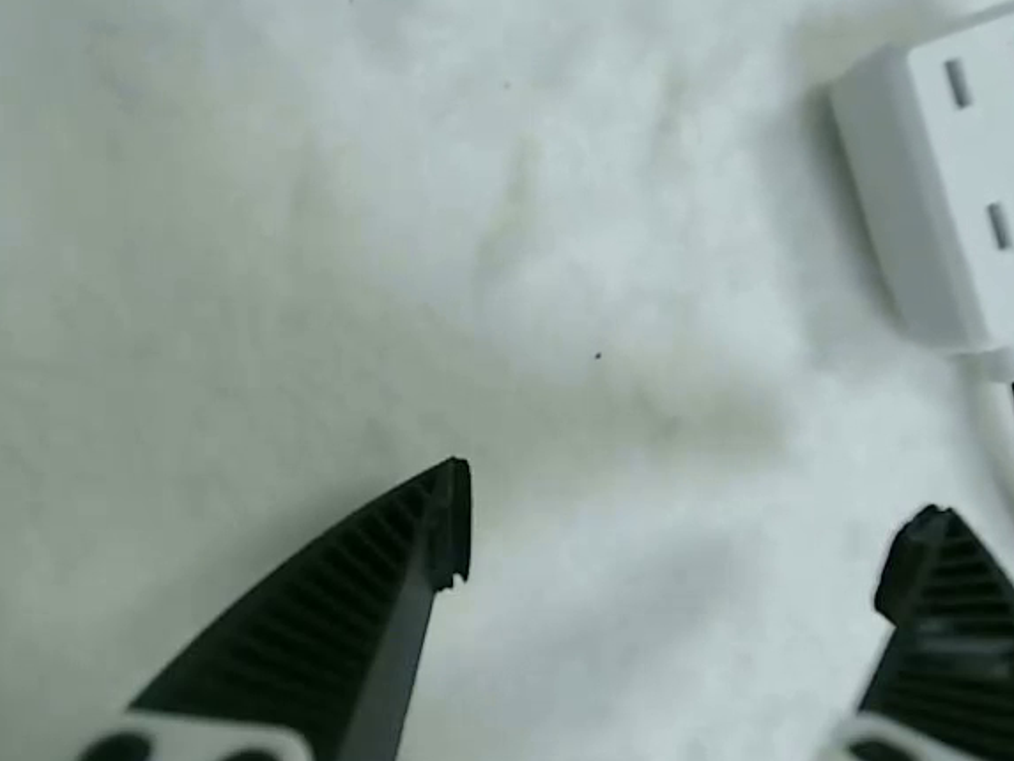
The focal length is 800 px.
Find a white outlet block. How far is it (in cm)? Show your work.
Position in the image: (981, 195)
Edge pixels: (949, 34), (949, 347)
Span in the image = 347 - 34 = 313 px
Actual span: about 4.8 cm
Distance from the camera = focal length * actual span / span in the image = 800 * 4.8 / 313 = 12.3 cm
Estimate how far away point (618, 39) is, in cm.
13.9
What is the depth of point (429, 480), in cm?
12.2
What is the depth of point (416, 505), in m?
0.12
